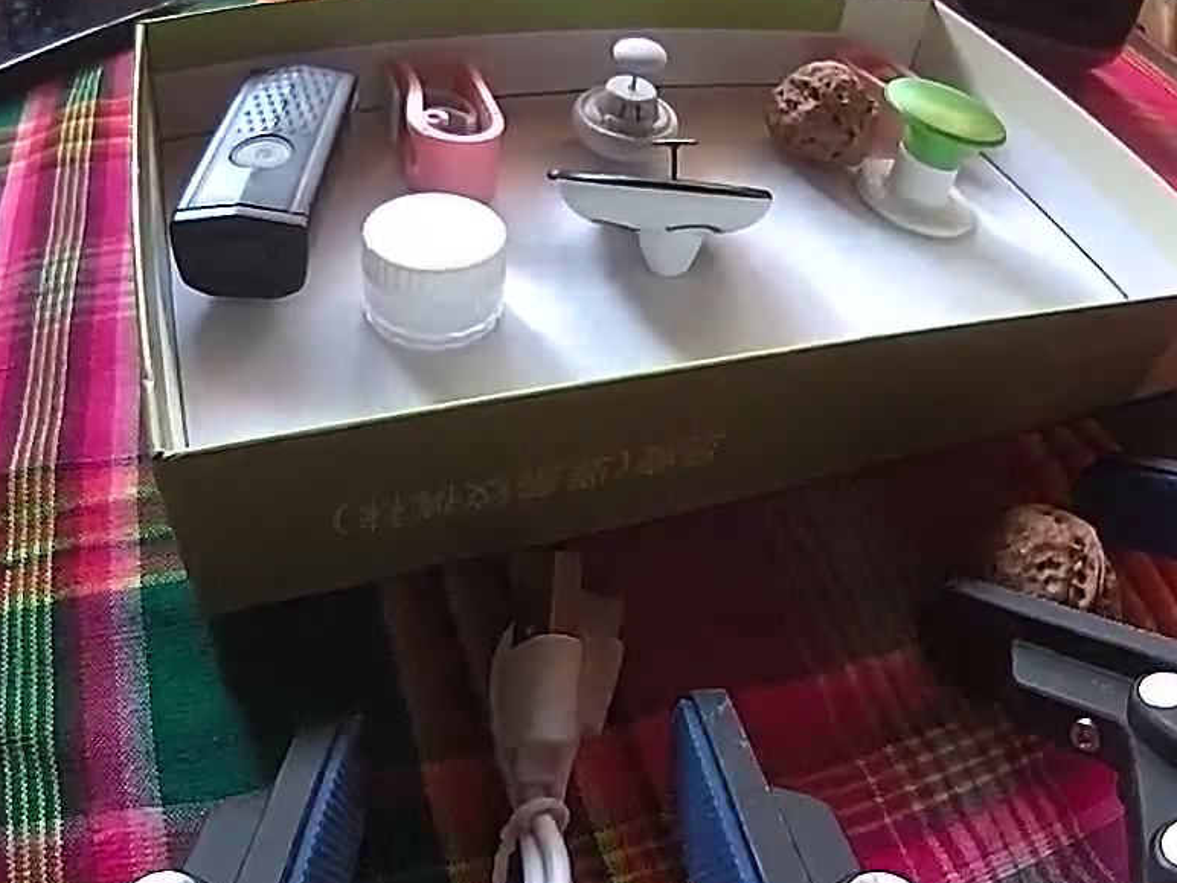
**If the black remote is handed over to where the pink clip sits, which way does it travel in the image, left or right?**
Right

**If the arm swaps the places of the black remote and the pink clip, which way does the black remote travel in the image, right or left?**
Right

